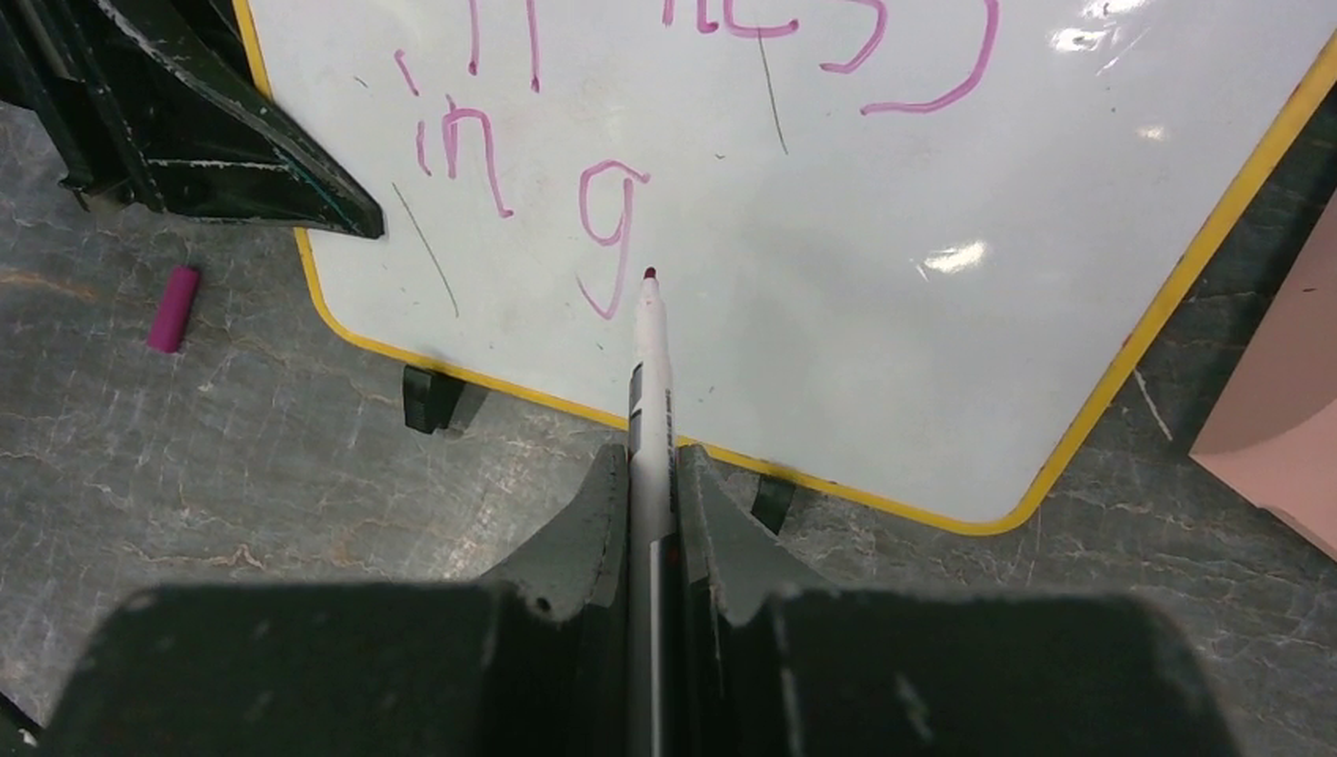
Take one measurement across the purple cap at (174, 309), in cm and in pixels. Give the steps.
Physical span ≈ 4.4 cm
Opposite edges: (160, 352), (189, 265)
Span in the image = √((189 - 160)² + (352 - 265)²) = 92 px
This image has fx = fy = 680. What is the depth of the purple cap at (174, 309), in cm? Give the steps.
Depth = focal length × physical span / span in the image = 680 × 4.4 / 92 = 32.5 cm
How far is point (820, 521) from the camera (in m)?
0.288
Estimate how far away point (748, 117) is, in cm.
19.4
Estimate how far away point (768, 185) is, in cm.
20.5
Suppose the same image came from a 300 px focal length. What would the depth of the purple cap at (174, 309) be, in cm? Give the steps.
Depth = focal length × physical span / span in the image = 300 × 4.4 / 92 = 14.3 cm
